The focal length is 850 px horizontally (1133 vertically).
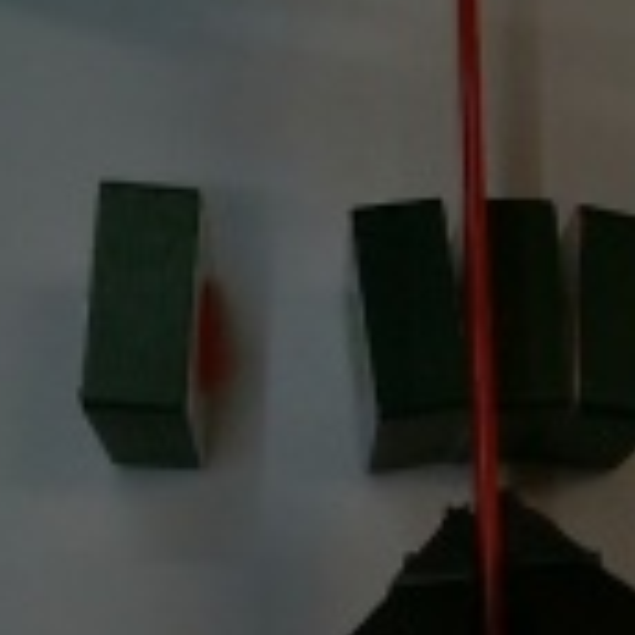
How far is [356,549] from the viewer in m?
0.191

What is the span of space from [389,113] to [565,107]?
0.046 m

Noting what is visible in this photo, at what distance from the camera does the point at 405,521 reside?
19.3 centimetres

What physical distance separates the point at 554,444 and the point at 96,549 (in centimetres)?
10.1

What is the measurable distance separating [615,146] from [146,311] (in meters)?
0.124

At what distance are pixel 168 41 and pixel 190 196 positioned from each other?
58 mm

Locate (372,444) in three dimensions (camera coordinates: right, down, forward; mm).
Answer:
(12, 20, 177)

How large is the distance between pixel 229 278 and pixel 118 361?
0.047 metres

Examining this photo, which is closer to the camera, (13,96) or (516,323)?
(516,323)

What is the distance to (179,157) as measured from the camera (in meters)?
0.215

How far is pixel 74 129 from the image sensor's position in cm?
21.7

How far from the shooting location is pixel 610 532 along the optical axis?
0.627ft

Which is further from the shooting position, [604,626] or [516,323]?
[516,323]

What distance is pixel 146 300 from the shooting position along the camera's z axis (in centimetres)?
16.9

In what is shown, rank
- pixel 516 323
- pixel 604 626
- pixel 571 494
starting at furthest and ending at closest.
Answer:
pixel 571 494 → pixel 516 323 → pixel 604 626

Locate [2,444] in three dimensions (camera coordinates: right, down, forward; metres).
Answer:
(-0.068, 0.021, 0.198)

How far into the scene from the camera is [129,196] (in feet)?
0.575

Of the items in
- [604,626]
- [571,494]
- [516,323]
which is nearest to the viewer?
[604,626]

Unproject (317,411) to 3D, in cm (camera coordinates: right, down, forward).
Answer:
(0.0, 1.6, 19.9)

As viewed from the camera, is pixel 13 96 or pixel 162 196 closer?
pixel 162 196

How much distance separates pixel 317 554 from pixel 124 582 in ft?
0.136

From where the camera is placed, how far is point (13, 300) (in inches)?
8.12

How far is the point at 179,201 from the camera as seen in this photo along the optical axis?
17.5 centimetres
